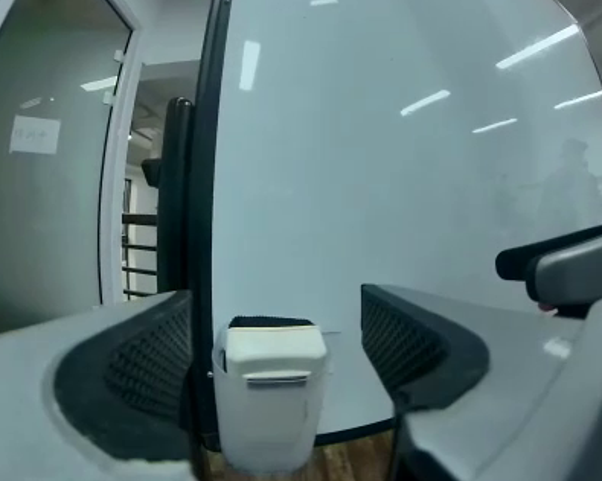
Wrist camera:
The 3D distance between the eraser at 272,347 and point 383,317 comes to 6.6 cm.
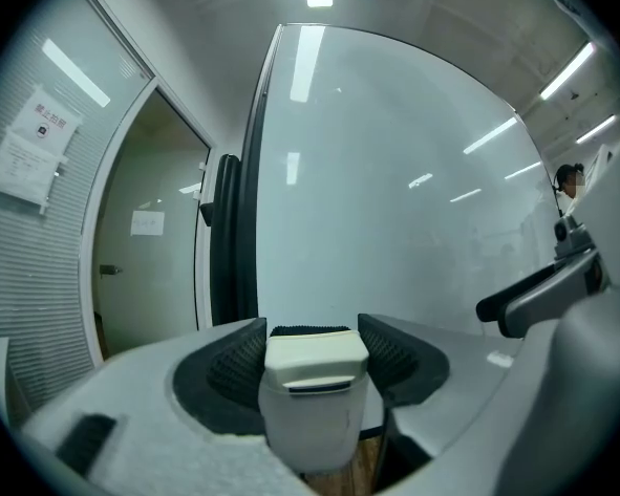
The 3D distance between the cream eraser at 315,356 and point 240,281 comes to 9.0 cm.
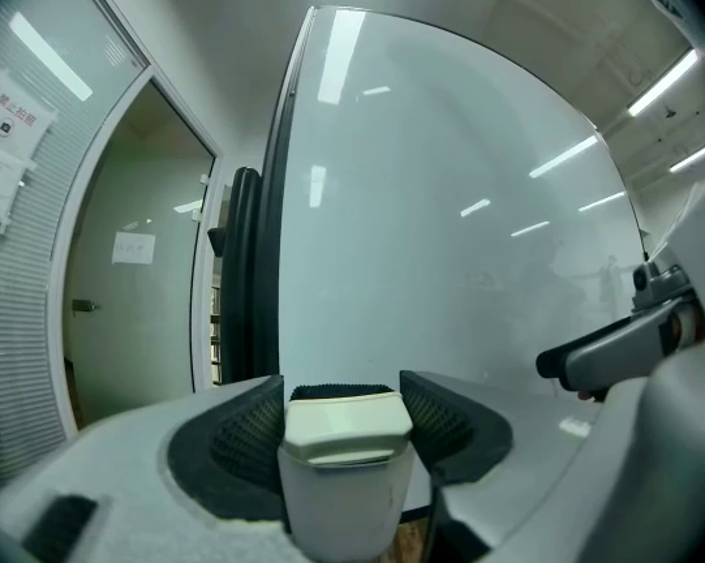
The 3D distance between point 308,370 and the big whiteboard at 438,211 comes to 16.6 cm.
